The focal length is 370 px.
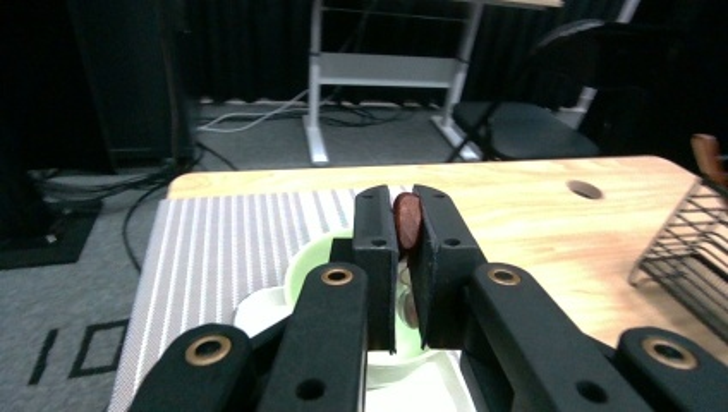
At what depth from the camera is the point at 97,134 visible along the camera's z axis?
126.2 centimetres

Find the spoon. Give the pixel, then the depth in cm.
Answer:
(407, 222), 9.3 cm

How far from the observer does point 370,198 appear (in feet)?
0.33

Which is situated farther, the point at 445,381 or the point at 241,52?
the point at 241,52

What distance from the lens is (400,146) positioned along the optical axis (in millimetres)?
1892

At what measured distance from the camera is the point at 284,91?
206.8 cm

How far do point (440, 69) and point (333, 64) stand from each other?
0.55 metres

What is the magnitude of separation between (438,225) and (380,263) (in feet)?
0.06

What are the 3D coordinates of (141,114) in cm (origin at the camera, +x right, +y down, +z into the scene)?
(-79.7, -33.1, 132.6)

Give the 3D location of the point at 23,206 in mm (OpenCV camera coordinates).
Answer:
(-952, 1, 1032)

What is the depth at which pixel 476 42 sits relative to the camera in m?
2.08

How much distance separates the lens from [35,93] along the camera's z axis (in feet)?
3.77

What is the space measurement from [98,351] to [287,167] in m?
0.95

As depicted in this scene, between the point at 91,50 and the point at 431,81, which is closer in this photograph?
the point at 91,50

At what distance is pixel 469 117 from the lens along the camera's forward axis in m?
1.14

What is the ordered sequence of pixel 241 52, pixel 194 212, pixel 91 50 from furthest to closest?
pixel 241 52 → pixel 91 50 → pixel 194 212

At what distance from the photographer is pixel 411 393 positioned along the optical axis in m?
0.26

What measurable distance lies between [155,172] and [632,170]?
4.895 ft
